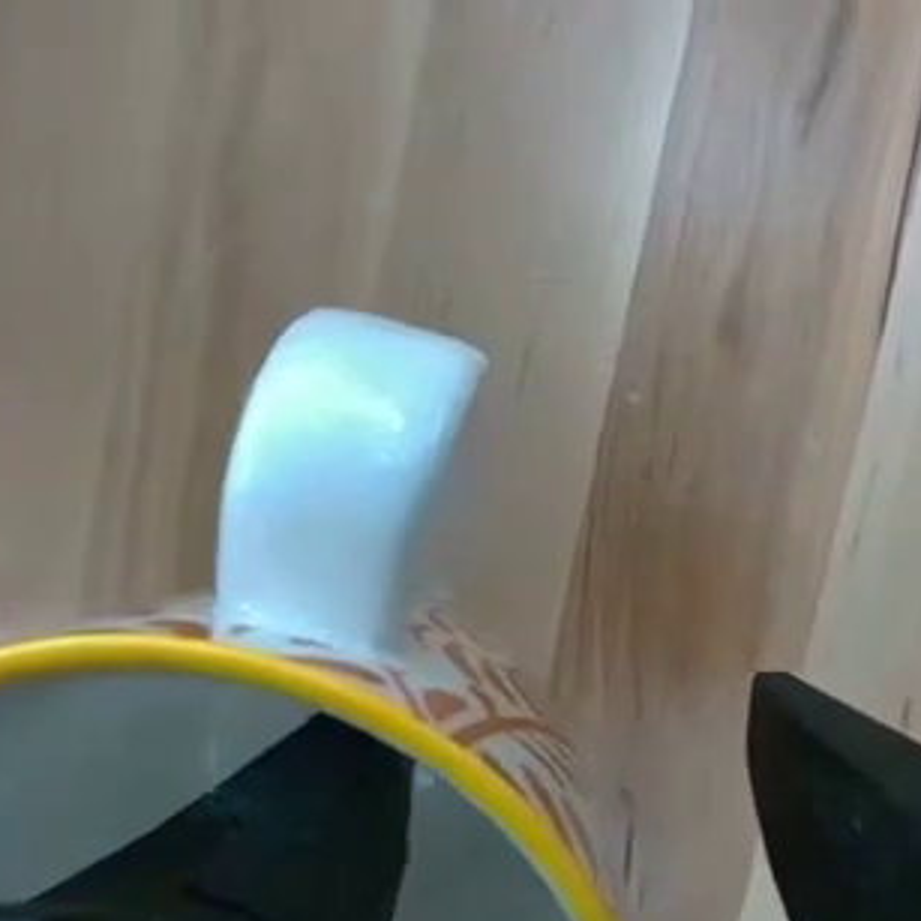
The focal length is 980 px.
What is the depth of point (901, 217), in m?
0.17
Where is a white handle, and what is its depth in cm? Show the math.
Location: (364, 385)
Edge pixels: (235, 450), (427, 509)
Apparent span = sqrt((427 - 235)**2 + (509 - 450)**2) = 201 px
Physical span ~ 1.6 cm
Depth = focal length * physical span / apparent span = 980 * 1.6 / 201 = 7.8 cm
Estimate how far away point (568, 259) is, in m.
0.17
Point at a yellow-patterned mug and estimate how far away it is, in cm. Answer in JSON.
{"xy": [10, 763], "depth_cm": 9.1}
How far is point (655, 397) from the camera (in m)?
0.17
